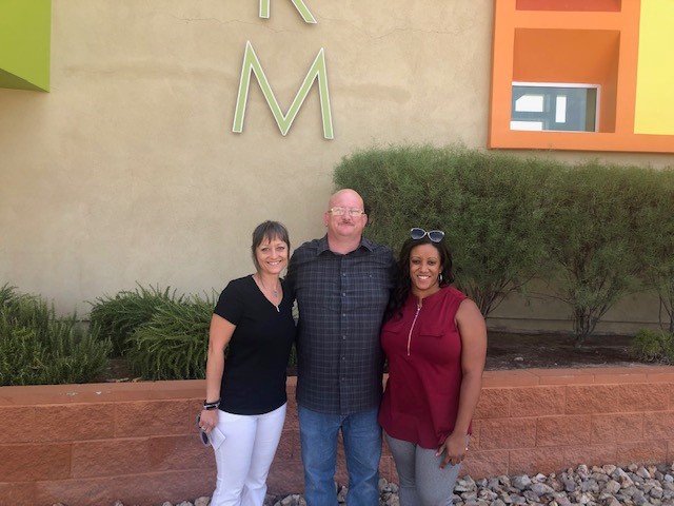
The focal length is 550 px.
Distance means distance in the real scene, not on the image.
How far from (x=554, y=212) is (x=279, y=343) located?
9.68 feet

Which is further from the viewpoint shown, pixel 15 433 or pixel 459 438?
pixel 15 433

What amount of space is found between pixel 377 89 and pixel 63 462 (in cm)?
459

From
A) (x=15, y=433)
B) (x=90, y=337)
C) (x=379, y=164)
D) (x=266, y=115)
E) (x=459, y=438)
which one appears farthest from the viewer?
(x=266, y=115)

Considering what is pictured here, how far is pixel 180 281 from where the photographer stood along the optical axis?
19.9ft

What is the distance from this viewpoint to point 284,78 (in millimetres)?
5898

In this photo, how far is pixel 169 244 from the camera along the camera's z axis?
600 centimetres

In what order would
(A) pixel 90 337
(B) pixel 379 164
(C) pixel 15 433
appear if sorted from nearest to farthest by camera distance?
(C) pixel 15 433, (A) pixel 90 337, (B) pixel 379 164

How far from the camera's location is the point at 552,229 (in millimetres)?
4570

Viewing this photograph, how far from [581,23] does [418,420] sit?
521 cm

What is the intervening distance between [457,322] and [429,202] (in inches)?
87.0

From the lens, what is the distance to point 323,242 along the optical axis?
9.23 ft

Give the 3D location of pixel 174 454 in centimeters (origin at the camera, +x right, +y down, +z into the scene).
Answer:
(-102, 126, 340)

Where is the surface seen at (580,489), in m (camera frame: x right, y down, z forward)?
(1.65, 1.60, 3.68)

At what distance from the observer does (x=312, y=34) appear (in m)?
5.92

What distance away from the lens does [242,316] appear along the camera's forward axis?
8.18ft

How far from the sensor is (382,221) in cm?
472

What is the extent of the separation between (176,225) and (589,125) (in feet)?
16.2

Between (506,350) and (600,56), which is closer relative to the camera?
(506,350)

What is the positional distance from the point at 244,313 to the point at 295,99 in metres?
3.89

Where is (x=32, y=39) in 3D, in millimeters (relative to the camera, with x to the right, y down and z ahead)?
(-3007, -2103, 5375)

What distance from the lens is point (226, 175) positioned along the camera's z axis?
596 cm
